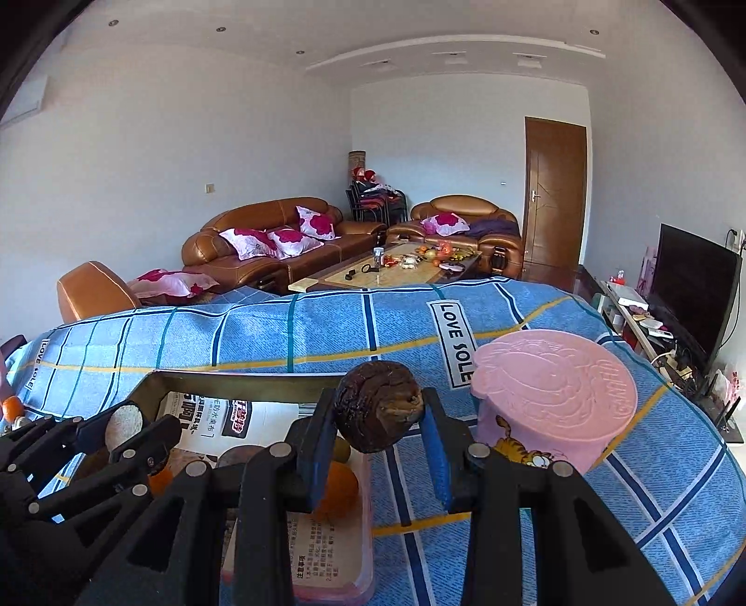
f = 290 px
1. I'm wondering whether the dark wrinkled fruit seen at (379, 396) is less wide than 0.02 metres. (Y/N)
N.
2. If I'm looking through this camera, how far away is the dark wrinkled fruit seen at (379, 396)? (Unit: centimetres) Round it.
10
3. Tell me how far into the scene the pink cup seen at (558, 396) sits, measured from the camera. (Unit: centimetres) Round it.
12
